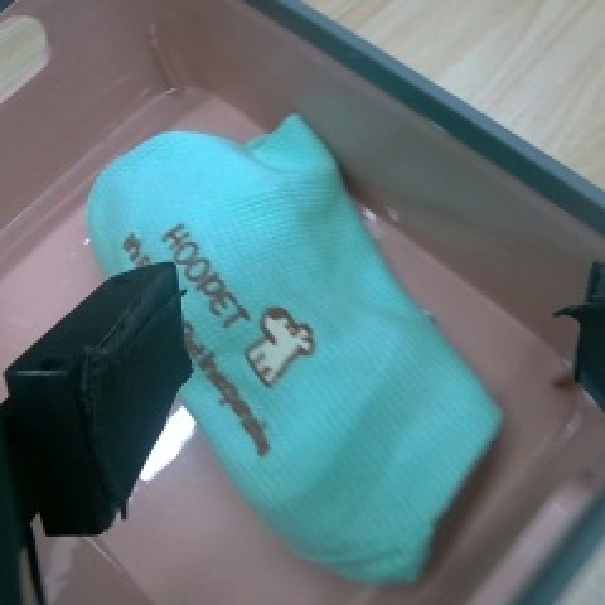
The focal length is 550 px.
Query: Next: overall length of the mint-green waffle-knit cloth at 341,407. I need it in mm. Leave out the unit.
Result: 182
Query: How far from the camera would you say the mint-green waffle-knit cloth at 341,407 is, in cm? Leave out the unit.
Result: 18.2
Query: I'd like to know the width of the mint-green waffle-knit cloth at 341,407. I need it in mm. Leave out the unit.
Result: 92
